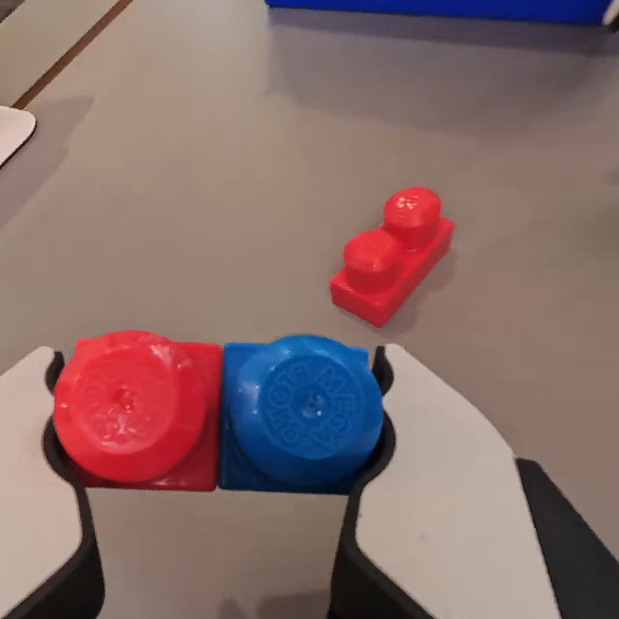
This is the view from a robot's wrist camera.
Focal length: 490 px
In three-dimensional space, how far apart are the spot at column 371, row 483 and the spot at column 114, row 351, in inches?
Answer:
~1.9 in
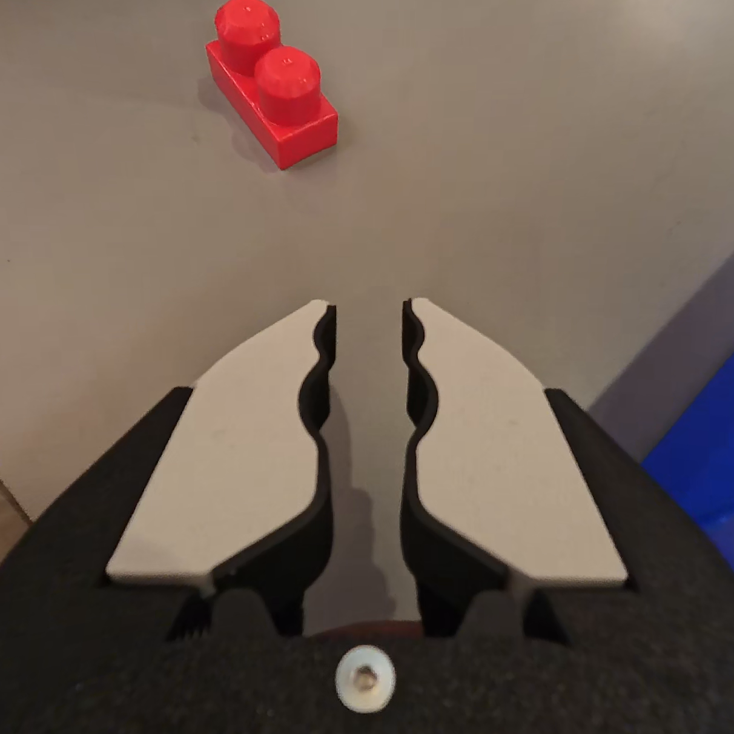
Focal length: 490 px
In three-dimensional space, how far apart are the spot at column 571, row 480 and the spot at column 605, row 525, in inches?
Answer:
~0.3 in
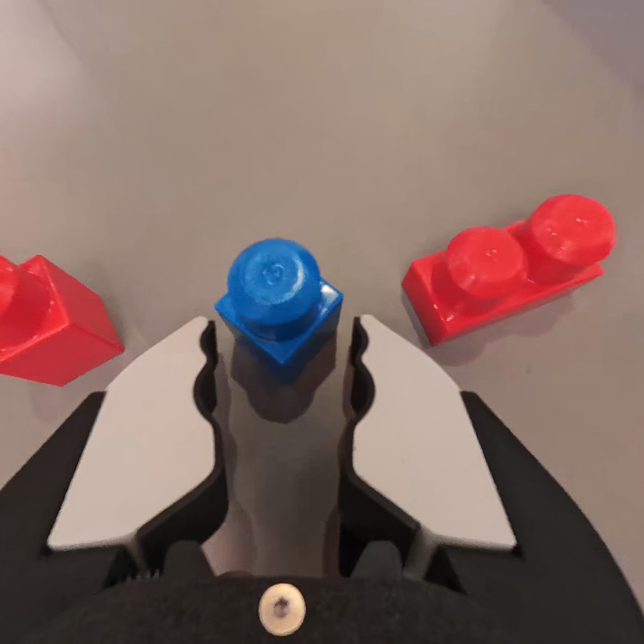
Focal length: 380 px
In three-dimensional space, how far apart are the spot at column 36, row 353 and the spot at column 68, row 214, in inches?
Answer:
~3.4 in
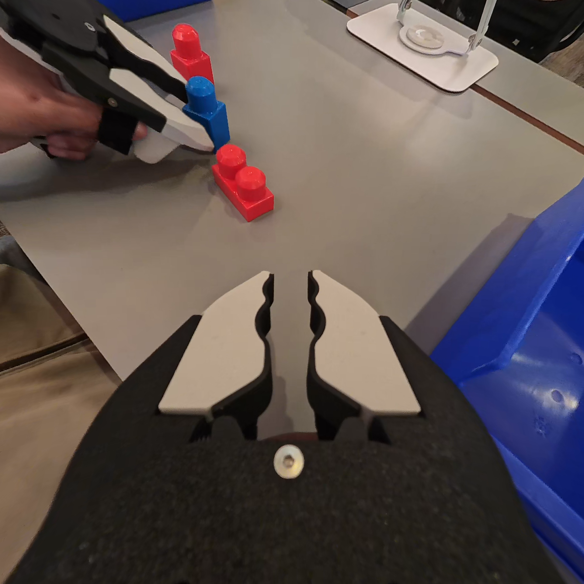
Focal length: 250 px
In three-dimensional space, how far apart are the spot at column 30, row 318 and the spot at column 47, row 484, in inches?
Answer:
~7.0 in
